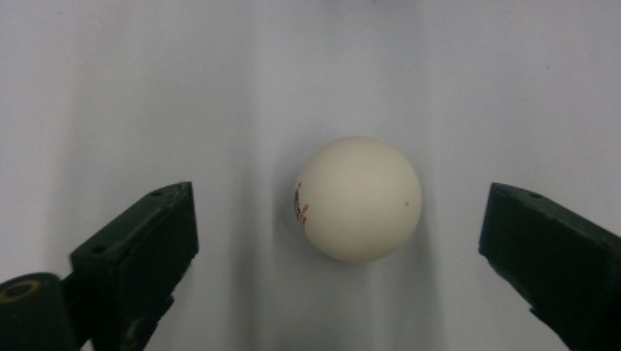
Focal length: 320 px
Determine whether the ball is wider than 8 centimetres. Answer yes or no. no
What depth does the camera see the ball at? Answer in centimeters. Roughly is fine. 9 centimetres
